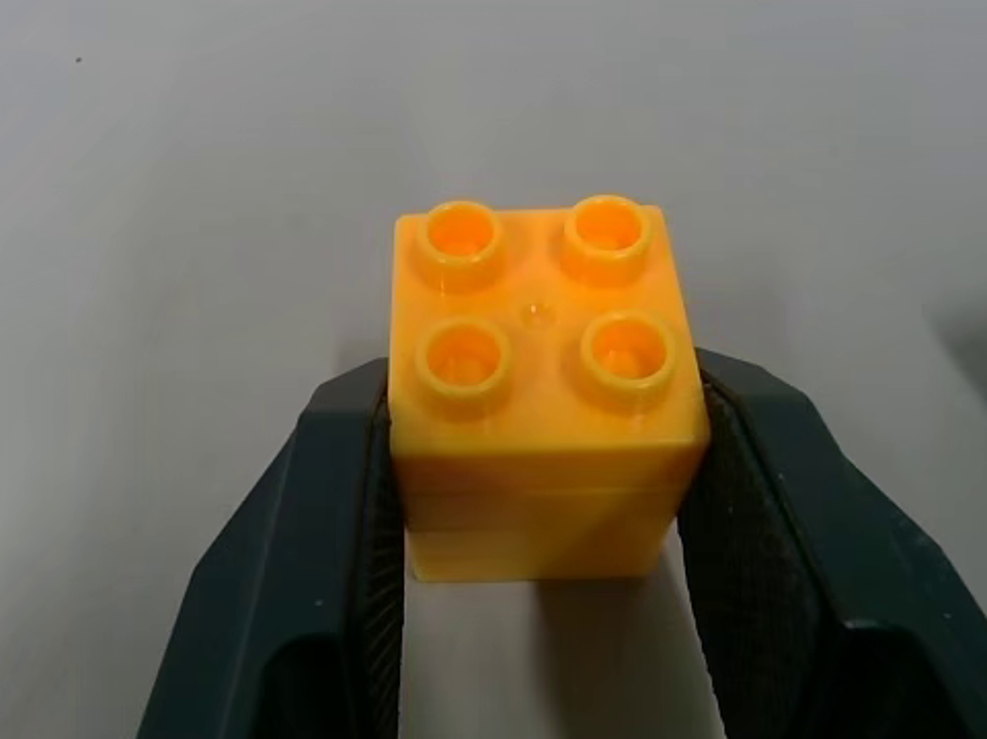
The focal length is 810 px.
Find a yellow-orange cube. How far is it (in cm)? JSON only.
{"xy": [550, 419], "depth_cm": 7.8}
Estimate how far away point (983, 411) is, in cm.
12.0
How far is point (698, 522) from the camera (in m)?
0.084
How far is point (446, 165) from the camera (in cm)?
15.2
